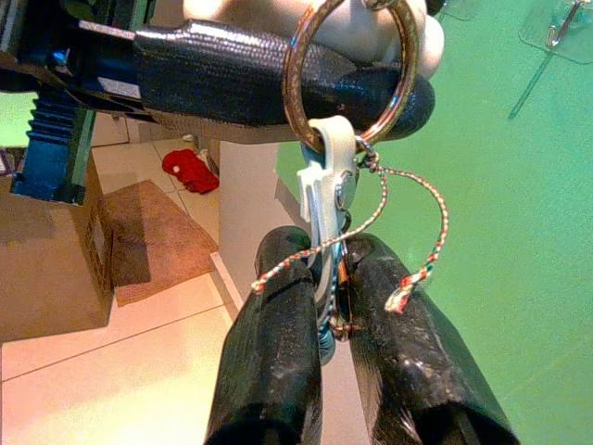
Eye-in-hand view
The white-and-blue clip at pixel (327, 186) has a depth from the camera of 7.8 centimeters.
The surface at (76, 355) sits 86.3 centimeters from the camera.
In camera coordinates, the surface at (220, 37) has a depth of 7.5 centimeters.
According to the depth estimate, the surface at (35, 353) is 85.6 centimeters from the camera.
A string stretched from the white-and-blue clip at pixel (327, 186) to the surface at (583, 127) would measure 23.5 centimeters.
